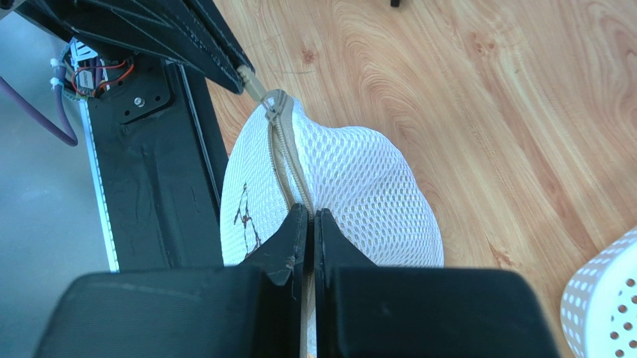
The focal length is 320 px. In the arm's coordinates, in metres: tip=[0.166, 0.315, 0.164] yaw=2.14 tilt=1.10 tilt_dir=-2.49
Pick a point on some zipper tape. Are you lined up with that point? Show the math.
Zipper tape: at (288, 160)
Going straight down, the gripper lands at: (343, 231)
Offset right in the picture ≈ -0.008 m
Offset up in the picture ≈ 0.022 m
Picture right, in the arm's axes = (cos(yaw), sin(yaw)) = (cos(2.14), sin(2.14)) = (-0.539, 0.842)
Picture up, in the arm's axes = (-sin(yaw), cos(yaw)) = (-0.842, -0.539)
Move = offset right × picture right + offset up × picture up = -0.008 × (-0.539, 0.842) + 0.022 × (-0.842, -0.539) = (-0.014, -0.019) m
New position = tip + move = (0.166, 0.315) + (-0.014, -0.019) = (0.152, 0.296) m
Distance to move = √((-0.014)² + (-0.019)²) = 0.024 m
Lined up (within 0.02 m)? 0.024 ≥ 0.02, so no
